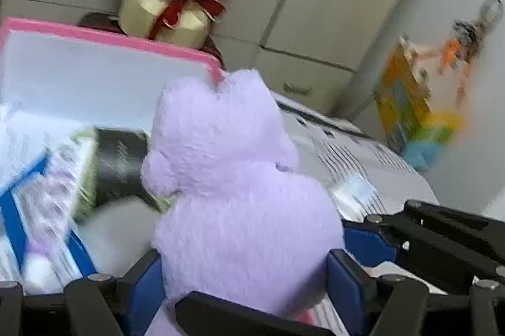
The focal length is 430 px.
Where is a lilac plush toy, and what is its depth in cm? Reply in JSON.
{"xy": [250, 229], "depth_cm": 14.5}
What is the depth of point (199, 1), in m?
0.822
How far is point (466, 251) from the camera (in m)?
0.152
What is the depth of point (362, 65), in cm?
131.5
